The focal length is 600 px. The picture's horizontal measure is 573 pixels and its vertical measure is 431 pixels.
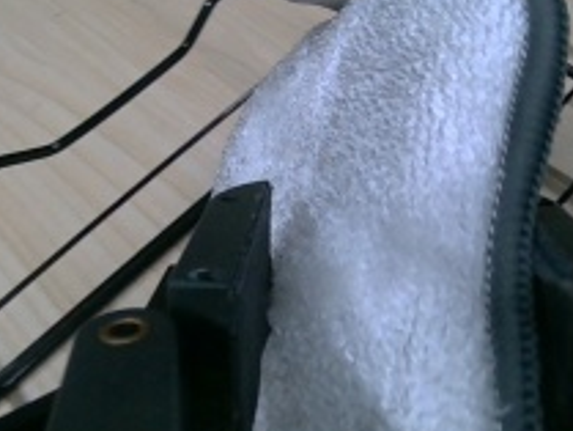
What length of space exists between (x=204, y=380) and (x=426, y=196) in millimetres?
39

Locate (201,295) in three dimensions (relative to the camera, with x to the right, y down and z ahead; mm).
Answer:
(-10, 9, 72)

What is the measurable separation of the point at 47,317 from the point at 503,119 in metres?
0.162

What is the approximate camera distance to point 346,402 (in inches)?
3.19

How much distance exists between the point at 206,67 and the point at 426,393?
0.183 m

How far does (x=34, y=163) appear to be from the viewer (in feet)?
0.735

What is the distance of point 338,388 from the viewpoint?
3.23 inches

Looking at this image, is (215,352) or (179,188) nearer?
(215,352)

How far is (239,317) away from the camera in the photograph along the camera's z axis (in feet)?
0.242

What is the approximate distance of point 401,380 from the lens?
0.252ft

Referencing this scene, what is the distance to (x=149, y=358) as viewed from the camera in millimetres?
65

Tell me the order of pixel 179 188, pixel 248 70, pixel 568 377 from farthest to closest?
pixel 248 70, pixel 179 188, pixel 568 377

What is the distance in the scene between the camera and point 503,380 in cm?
7.2

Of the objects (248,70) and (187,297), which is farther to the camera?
(248,70)

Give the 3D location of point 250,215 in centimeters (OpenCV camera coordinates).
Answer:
(-0.5, 0.0, 8.8)

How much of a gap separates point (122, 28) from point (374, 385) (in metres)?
0.214

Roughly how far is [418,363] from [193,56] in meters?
0.187

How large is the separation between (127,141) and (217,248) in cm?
15.3

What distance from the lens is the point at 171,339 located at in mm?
68

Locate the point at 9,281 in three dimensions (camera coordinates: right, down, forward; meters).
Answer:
(-0.091, 0.022, 0.203)

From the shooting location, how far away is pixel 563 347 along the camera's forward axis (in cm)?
7.1

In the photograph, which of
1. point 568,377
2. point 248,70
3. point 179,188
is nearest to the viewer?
point 568,377

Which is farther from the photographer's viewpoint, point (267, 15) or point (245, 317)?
point (267, 15)
